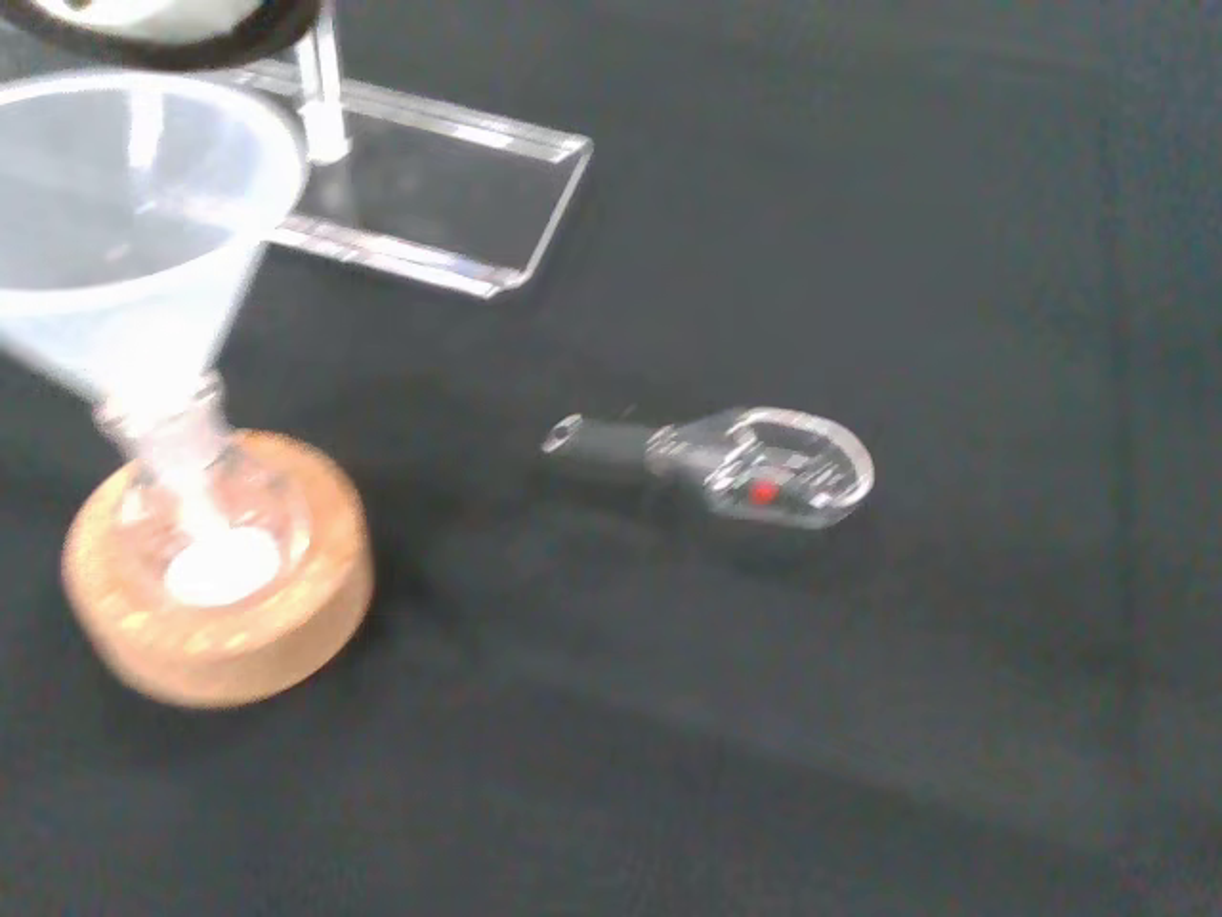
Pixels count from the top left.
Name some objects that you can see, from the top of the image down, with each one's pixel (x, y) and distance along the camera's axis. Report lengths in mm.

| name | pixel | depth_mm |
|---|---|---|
| clear acrylic stand | [455, 197] | 479 |
| clear plastic funnel | [138, 211] | 254 |
| clear glass bottle | [201, 522] | 313 |
| round wooden base | [258, 648] | 315 |

